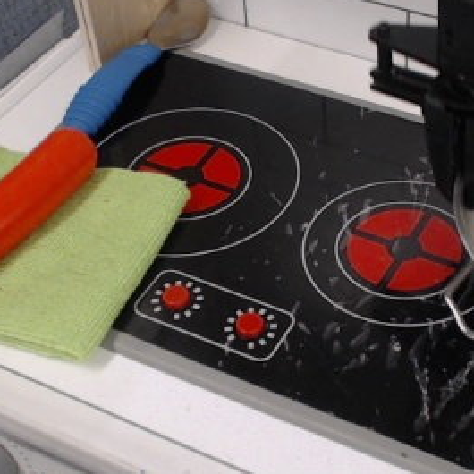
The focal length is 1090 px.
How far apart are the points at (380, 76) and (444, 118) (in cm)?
3.9
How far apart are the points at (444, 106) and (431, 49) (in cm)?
2.3
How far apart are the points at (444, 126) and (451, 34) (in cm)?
4.1
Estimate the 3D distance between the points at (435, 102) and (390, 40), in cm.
3.2
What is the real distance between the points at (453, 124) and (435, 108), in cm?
1.1
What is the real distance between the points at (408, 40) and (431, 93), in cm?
2.4
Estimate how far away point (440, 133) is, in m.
0.444
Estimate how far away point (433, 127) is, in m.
0.444
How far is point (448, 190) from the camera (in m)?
0.464
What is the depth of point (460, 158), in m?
0.461
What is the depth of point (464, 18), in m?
0.406
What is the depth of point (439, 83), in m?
0.440
